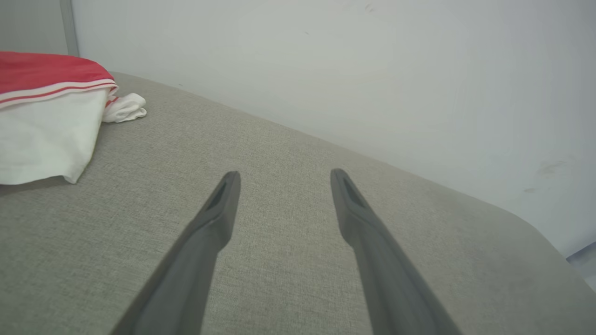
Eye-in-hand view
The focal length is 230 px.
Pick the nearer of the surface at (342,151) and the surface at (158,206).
the surface at (158,206)

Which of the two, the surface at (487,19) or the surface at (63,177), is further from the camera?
the surface at (487,19)

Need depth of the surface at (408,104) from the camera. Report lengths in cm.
about 59.3 centimeters

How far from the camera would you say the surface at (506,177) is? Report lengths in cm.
about 69.7 centimeters

